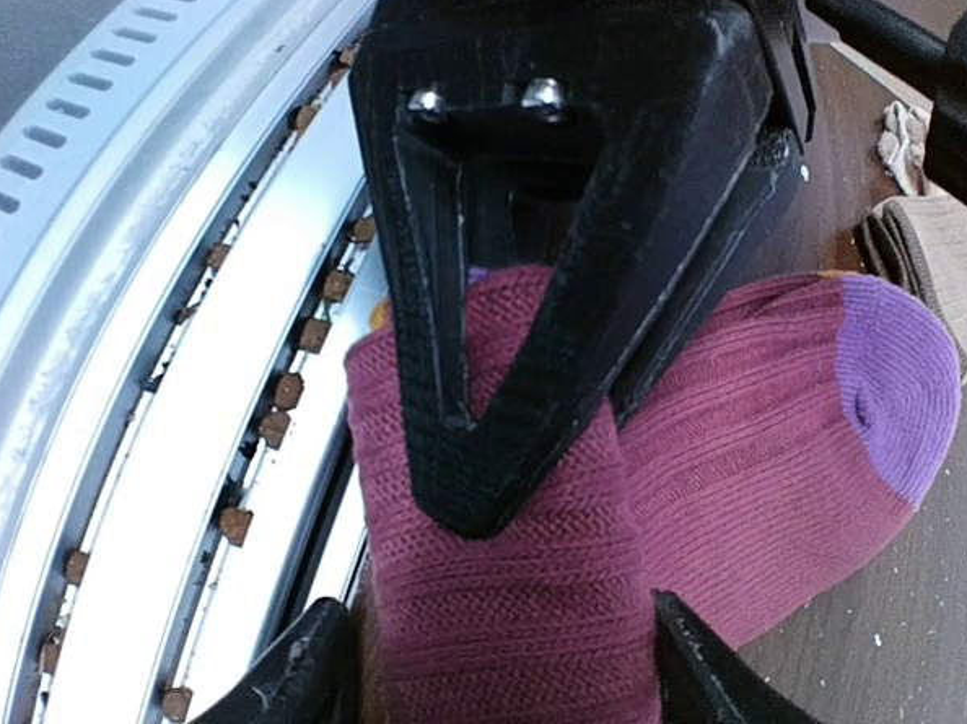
Estimate how far the sock at (788,446) sits to the left or right of the gripper tips. About 7.1 cm to the right, I think.
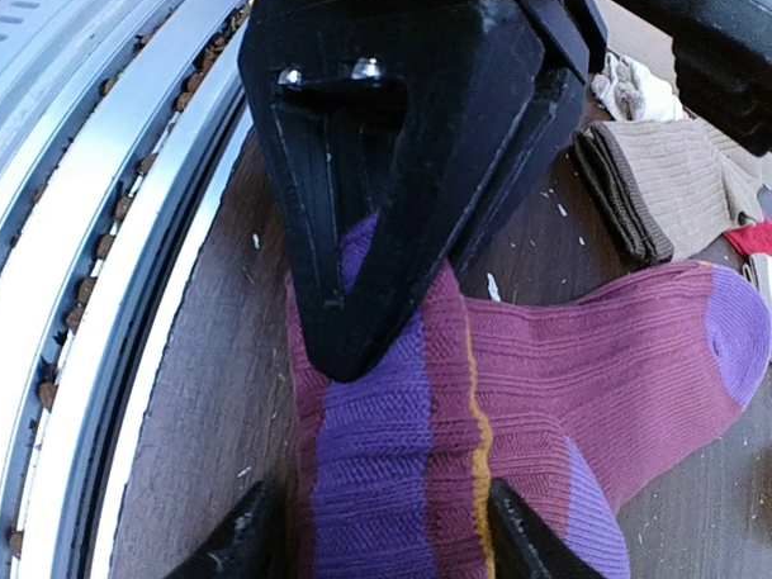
Estimate how far the sock at (647,366) sits to the left or right of the gripper tips. About 9.9 cm to the right, I think.
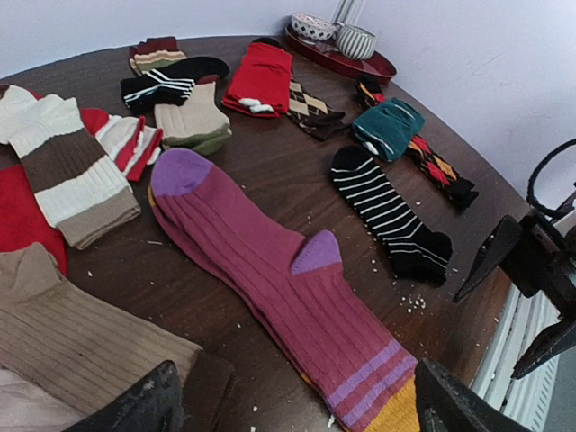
Estimate how far the sock at (420,252) sits to the left or right of the gripper tips. About 13.2 cm to the right, I think.
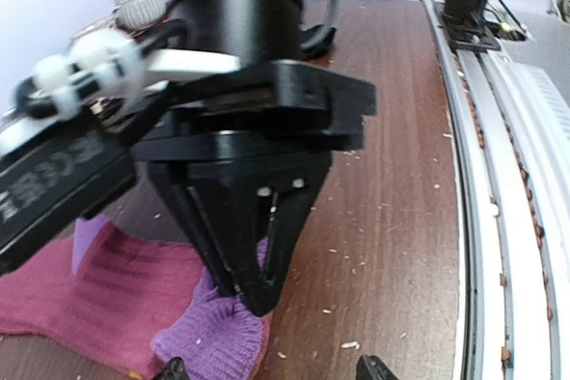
Estimate how far the sock at (101,291) sits to the left or right of the gripper tips. About 10.7 cm to the left, I think.
